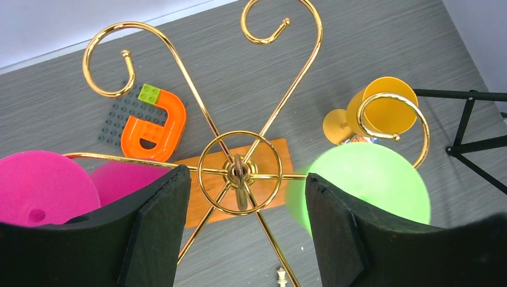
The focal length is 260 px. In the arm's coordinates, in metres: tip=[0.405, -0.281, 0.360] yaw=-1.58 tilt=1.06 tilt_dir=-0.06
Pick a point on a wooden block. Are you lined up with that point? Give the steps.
Wooden block: pixel (263, 156)
Where the gripper would land, going straight down: (234, 187)
Gap right in the picture ≈ 0.051 m
Gap up in the picture ≈ 0.055 m
Picture right, in the arm's axes = (cos(yaw), sin(yaw)) = (cos(-1.58), sin(-1.58)) = (-0.009, -1.000)
Picture up, in the arm's axes = (-sin(yaw), cos(yaw)) = (1.000, -0.009)
Move = gap right × picture right + gap up × picture up = 0.051 × (-0.009, -1.000) + 0.055 × (1.000, -0.009) = (0.055, -0.051) m
Target = tip + move = (0.405, -0.281) + (0.055, -0.051) = (0.460, -0.332) m
Length of the move = √(0.055² + (-0.051)²) = 0.075 m
Lined up (within 0.02 m)? 0.075 ≥ 0.02, so no
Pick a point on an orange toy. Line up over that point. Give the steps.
Orange toy: pixel (141, 130)
Where the gripper would land, going straight down: (234, 187)
Gap right in the picture ≈ -0.170 m
Gap up in the picture ≈ 0.101 m
Picture right, in the arm's axes = (cos(yaw), sin(yaw)) = (cos(-1.58), sin(-1.58)) = (-0.009, -1.000)
Picture up, in the arm's axes = (-sin(yaw), cos(yaw)) = (1.000, -0.009)
Move = gap right × picture right + gap up × picture up = -0.170 × (-0.009, -1.000) + 0.101 × (1.000, -0.009) = (0.103, 0.169) m
Target = tip + move = (0.405, -0.281) + (0.103, 0.169) = (0.508, -0.112) m
Length of the move = √(0.103² + 0.169²) = 0.198 m
Lined up to begin with (within 0.02 m)? 0.198 ≥ 0.02, so no
